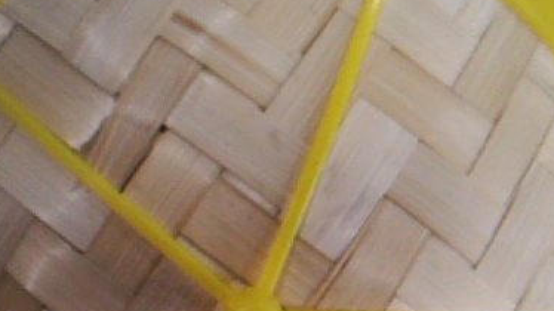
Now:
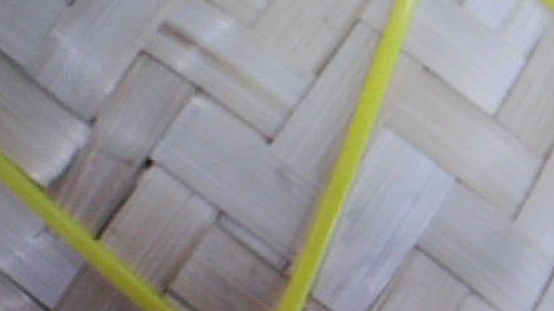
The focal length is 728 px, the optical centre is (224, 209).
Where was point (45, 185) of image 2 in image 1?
[78, 149]
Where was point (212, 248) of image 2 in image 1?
[216, 198]
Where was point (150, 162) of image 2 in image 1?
[165, 127]
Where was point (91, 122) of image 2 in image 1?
[115, 95]
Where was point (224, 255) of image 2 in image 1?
[227, 204]
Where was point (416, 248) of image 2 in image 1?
[386, 197]
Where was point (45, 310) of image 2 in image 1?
[78, 252]
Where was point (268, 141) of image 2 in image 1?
[262, 109]
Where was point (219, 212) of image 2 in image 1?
[222, 168]
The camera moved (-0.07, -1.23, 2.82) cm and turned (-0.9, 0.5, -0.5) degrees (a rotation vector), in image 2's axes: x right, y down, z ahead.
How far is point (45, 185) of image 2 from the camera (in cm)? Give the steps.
Match in image 1: (78, 149)
Lens distortion: small
Corrected for the turn = (78, 149) rotated by (0.9, -0.5, 0.5) degrees = (72, 136)
Shift in y = 136 - 185 = -49 px
Pixels from centre = 136 - 209 = -73 px
Depth = (focal length * move down - pixels from centre * move ahead) / shift = (728 * (-1.23) - (-73) * 2.82) / (-49) = (-895.44 - (-205.86)) / (-49) = -689.58 / (-49) = 14.1 cm
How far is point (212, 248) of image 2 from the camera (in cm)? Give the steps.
Match in image 1: (216, 198)
Lens distortion: small
Corrected for the turn = (216, 198) rotated by (0.9, -0.5, 0.5) degrees = (210, 186)
Shift in y = 186 - 248 = -62 px
Pixels from centre = 186 - 209 = -23 px
Depth = (focal length * move down - pixels from centre * move ahead) / shift = (728 * (-1.23) - (-23) * 2.82) / (-62) = (-895.44 - (-64.86)) / (-62) = -830.58 / (-62) = 13.4 cm
